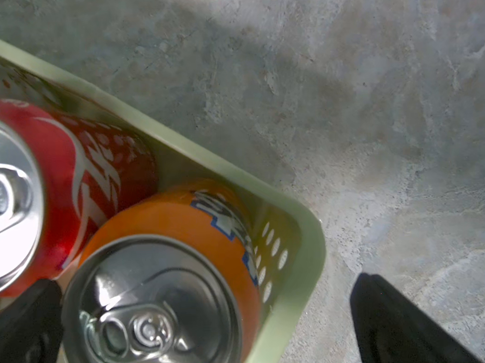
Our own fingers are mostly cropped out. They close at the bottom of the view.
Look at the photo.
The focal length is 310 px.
**Question:** Identify whether the end effector should move up or down in the wrist image to point at the orange can at (150, 321).
**Answer:** Up

**Question:** how far is the orange can at (150, 321) off the gripper centerline, left or right?
**Answer:** Left by 1.9cm

